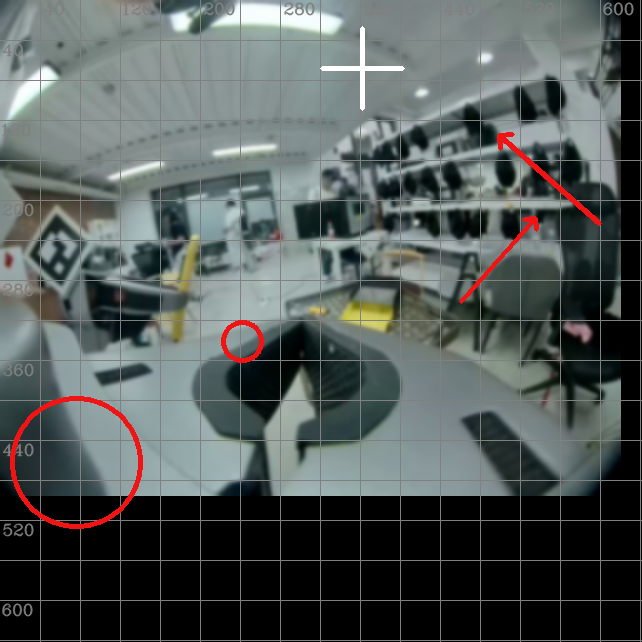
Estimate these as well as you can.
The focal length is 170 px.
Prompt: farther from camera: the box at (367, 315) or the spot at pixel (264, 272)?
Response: The spot at pixel (264, 272)

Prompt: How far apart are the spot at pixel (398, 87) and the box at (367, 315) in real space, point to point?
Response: 295 centimeters

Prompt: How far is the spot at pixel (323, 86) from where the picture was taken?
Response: 184 centimeters

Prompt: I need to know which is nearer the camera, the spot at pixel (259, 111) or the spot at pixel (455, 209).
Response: The spot at pixel (455, 209)

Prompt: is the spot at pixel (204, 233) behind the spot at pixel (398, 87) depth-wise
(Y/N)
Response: Y

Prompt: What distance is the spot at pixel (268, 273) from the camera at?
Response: 350 centimeters

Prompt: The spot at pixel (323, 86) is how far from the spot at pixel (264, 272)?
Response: 356 centimeters

